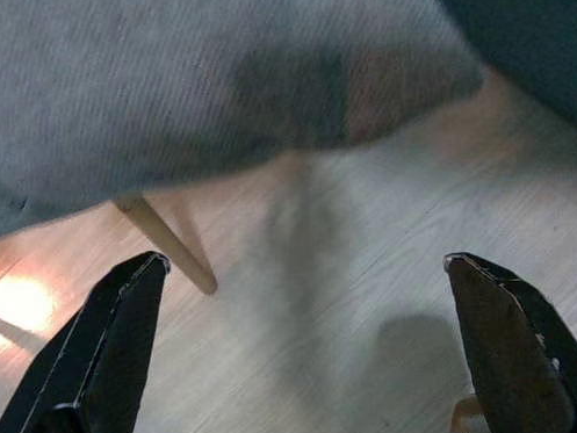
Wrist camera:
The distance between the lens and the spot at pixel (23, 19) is 104 mm.
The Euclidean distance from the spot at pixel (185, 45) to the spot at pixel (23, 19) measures 39 mm.
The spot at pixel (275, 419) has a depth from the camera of 560 mm.
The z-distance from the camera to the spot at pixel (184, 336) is 599 mm.
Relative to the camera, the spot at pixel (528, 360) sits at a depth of 78 mm.
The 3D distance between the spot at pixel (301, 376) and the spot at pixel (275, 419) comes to 58 mm.
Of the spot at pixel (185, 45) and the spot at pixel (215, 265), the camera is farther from the spot at pixel (215, 265).
